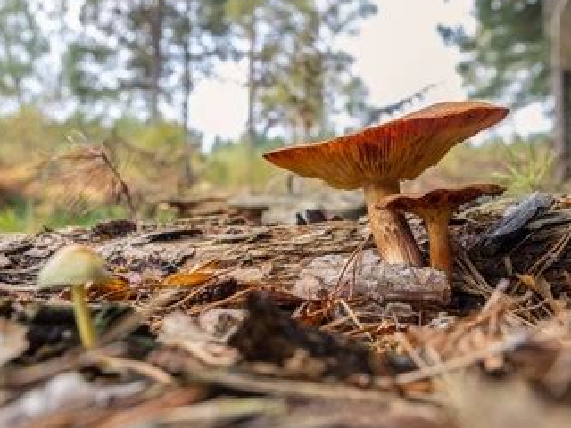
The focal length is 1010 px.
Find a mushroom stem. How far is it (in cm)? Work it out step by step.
Location: (389, 227)
Opposite edges: (372, 184), (409, 264)
Size in the image = √((409 − 372)² + (264 − 184)²) = 88 px
True size ≈ 3.2 cm
Depth = focal length × true size ÷ size in the image = 1010 × 3.2 ÷ 88 = 36.7 cm
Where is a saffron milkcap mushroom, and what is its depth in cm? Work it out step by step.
Location: (389, 163)
Opposite edges: (300, 175), (507, 109)
Size in the image = √((507 − 300)² + (175 − 109)²) = 217 px
True size ≈ 7.4 cm
Depth = focal length × true size ÷ size in the image = 1010 × 7.4 ÷ 217 = 34.4 cm
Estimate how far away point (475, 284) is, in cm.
35.5
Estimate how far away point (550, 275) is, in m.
0.362
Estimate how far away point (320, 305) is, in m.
0.342
